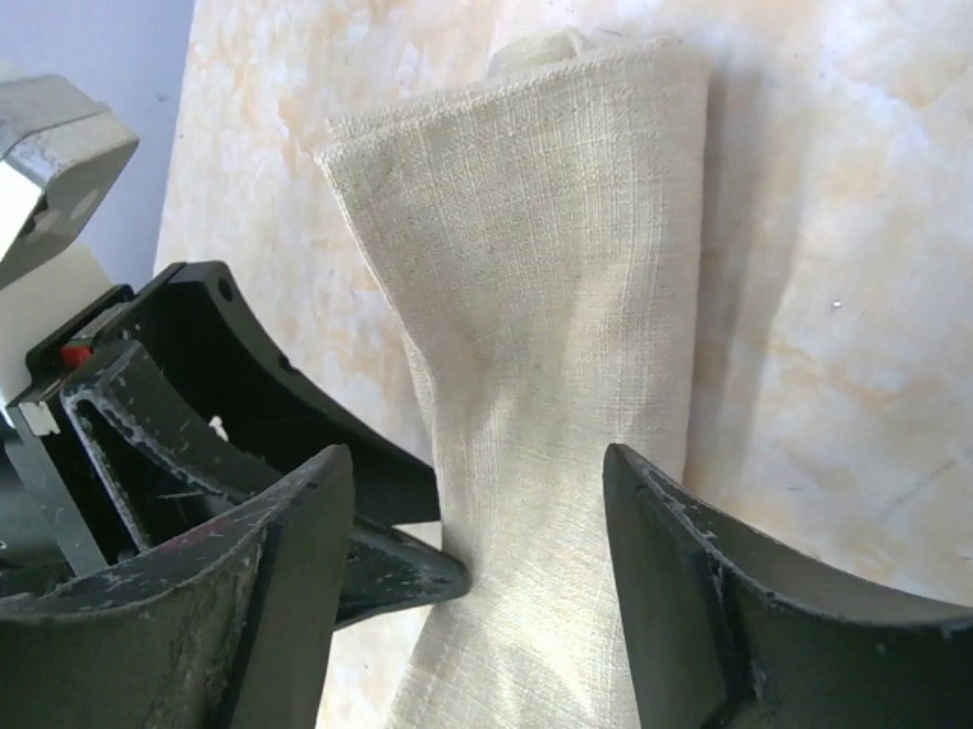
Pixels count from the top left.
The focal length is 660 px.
[request] From where this photo was taken, how far away is the beige napkin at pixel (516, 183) in mm?
[reply] about 157 mm
[request] Where is the beige napkin left-right relative to the gripper fingers, and how far in mm?
[reply] right by 9 mm
